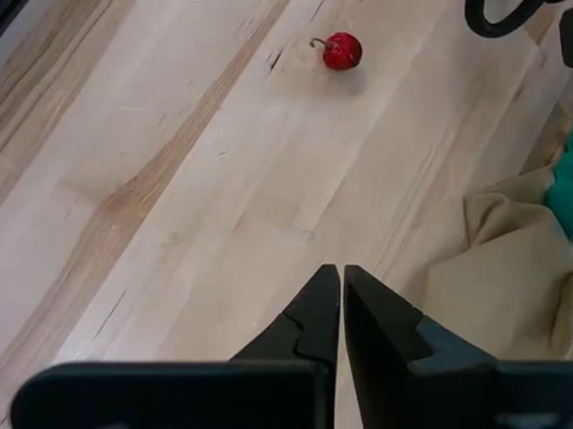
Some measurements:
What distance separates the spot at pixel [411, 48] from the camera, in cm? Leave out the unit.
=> 25.7
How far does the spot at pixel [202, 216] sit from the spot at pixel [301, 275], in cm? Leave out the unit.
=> 7.2
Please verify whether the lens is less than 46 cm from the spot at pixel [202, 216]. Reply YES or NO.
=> YES
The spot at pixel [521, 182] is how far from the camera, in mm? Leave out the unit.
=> 302
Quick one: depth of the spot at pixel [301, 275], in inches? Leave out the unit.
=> 9.6
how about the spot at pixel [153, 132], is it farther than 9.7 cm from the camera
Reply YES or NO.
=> YES
